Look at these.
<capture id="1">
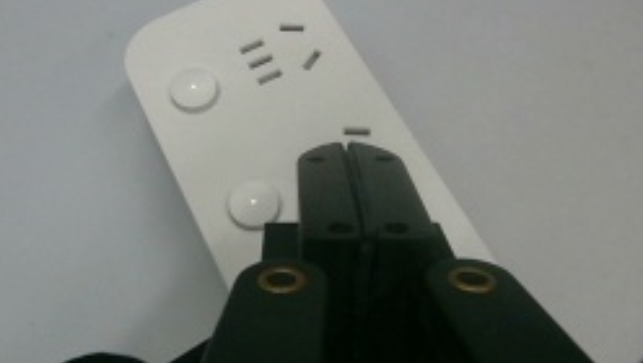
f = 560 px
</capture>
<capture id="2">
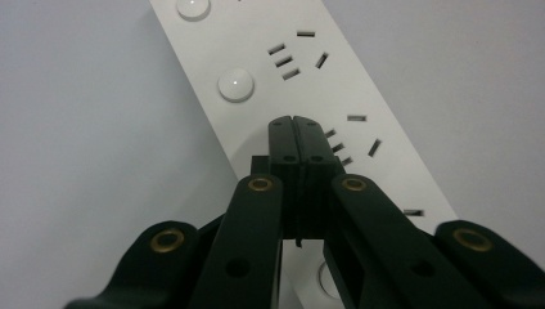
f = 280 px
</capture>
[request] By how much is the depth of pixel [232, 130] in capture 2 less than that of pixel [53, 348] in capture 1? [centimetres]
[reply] 5.6 centimetres.
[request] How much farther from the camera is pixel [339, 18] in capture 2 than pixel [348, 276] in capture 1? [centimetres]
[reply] 7.2 centimetres.
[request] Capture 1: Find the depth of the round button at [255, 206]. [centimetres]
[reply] 15.4 centimetres.
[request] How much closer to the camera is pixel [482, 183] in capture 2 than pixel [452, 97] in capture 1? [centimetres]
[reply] 7.3 centimetres.
